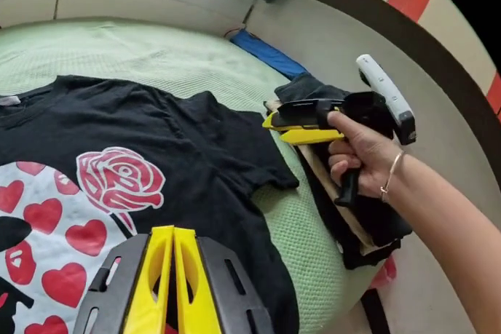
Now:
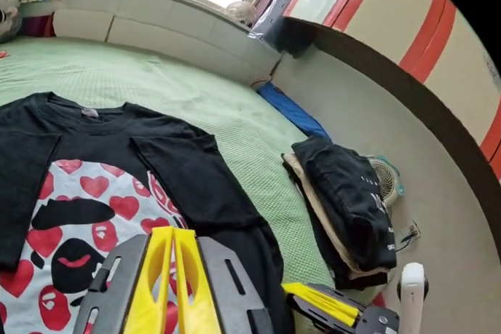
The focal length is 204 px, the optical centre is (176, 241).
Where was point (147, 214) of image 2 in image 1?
[73, 219]
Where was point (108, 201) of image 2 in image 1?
[22, 213]
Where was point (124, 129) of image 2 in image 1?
[50, 109]
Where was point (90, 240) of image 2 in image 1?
[5, 273]
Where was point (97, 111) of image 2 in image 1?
[19, 97]
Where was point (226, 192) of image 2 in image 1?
[189, 162]
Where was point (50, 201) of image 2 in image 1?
out of view
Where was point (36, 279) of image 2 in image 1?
out of view
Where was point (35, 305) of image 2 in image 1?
out of view
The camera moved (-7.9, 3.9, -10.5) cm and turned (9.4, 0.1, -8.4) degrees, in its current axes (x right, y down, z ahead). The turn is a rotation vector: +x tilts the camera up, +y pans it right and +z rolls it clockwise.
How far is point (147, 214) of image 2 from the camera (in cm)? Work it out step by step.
Same point in image 1: (73, 219)
Lens distortion: too large to triangulate
Estimated depth ≈ 35.2 cm
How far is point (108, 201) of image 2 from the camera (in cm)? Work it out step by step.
Same point in image 1: (22, 213)
Lens distortion: too large to triangulate
Estimated depth ≈ 33.0 cm
